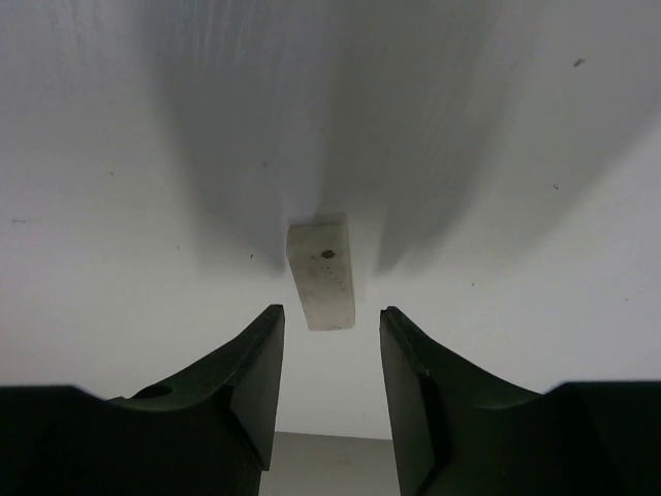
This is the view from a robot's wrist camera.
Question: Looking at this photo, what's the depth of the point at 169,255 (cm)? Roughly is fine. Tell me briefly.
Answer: The point at 169,255 lies at roughly 15 cm from the camera.

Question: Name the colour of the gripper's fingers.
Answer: The gripper's fingers are black.

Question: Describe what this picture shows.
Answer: Two gripper fingers are open on either side of a small, pale rectangular block on a light, speckled surface with soft shadows.

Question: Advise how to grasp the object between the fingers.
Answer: Close the fingers gently on its long sides.

